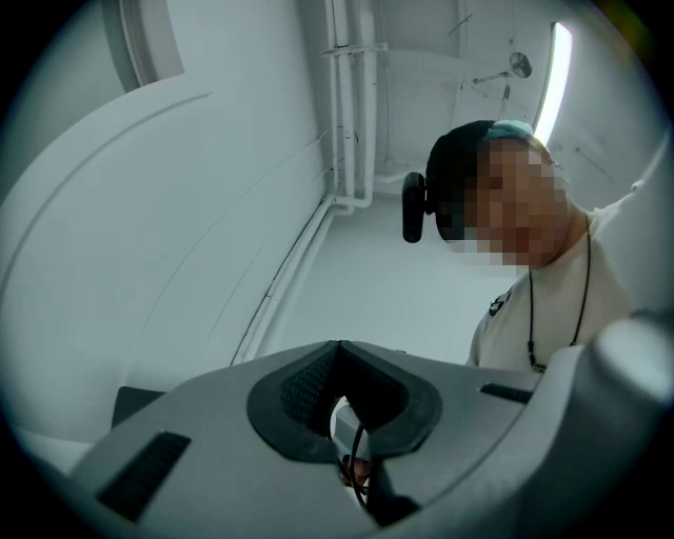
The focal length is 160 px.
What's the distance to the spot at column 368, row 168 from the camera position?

Somewhere near 146 cm.

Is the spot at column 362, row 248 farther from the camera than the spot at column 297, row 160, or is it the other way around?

It would be the spot at column 362, row 248.

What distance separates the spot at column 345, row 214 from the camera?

186 cm.

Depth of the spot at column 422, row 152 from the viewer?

Depth: 169 cm.

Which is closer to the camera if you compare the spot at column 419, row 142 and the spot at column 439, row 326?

That's the spot at column 439, row 326.

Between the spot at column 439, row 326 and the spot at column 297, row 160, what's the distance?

178 cm or so.

